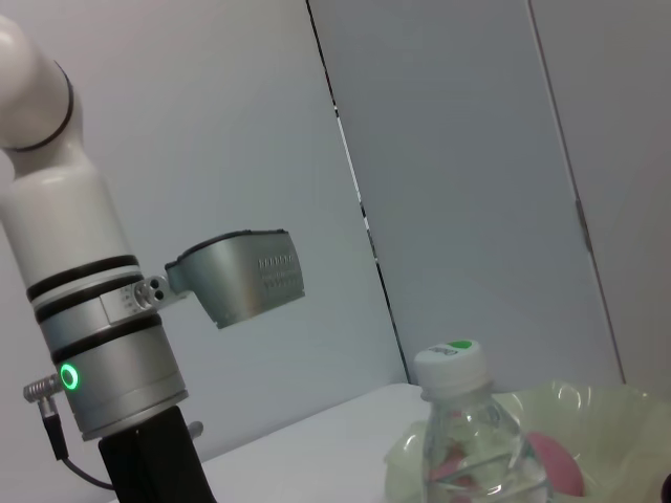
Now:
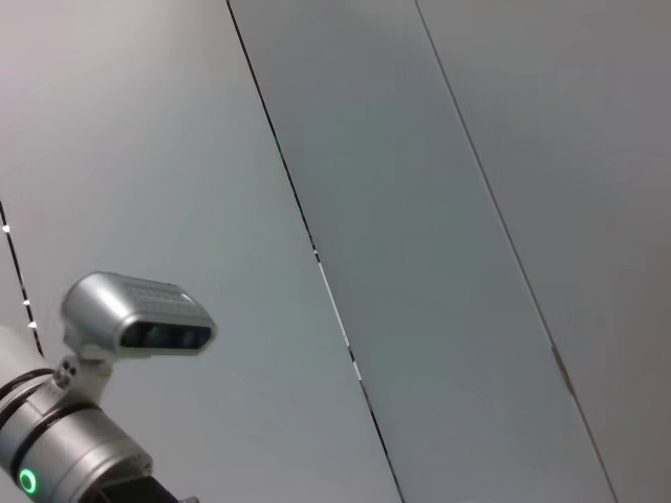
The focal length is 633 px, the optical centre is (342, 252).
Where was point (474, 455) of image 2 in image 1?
[477, 307]
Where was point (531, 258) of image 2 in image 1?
[568, 100]
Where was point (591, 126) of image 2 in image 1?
out of view
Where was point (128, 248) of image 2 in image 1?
[128, 68]
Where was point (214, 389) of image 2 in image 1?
[218, 225]
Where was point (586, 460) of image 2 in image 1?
[593, 318]
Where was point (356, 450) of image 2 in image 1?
[359, 296]
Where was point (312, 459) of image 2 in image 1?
[314, 301]
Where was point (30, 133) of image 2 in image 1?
out of view
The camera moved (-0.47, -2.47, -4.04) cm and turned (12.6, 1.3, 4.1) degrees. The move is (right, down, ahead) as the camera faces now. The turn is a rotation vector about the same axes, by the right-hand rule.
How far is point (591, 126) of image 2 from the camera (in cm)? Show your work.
Same point in image 1: out of view, so can't triangulate
Depth by eye ~ 51.1 cm
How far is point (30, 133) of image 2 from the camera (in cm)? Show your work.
Same point in image 1: out of view, so can't triangulate
Depth by eye ~ 85.7 cm
